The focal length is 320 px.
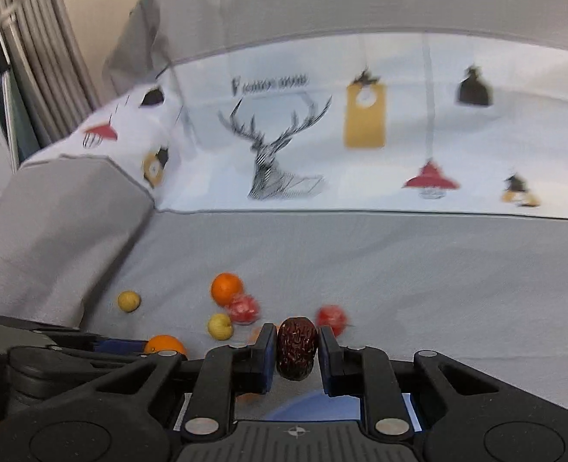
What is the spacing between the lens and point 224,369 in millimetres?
82

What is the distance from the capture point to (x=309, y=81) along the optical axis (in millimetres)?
482

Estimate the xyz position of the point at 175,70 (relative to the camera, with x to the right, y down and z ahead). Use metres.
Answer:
(-0.202, -0.300, 0.526)

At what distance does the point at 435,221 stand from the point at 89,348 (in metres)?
0.394

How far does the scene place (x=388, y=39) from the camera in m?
0.414

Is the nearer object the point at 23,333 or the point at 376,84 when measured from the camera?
the point at 23,333

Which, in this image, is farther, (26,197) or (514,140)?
(514,140)

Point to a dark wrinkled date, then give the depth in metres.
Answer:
(296, 348), 0.124 metres

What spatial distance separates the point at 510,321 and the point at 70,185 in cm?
56.1

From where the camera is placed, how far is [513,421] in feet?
0.154

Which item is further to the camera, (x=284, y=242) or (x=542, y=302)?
(x=284, y=242)

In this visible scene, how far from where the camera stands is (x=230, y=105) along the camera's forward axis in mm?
533

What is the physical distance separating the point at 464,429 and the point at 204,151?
23.70 inches

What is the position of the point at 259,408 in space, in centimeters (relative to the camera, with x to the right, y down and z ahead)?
(-2.3, 15.4, 25.3)

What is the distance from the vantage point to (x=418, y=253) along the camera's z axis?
1.139 feet

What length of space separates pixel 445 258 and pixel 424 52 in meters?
0.312

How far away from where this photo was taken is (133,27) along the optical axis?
22.04 inches

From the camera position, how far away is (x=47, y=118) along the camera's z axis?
68.6cm
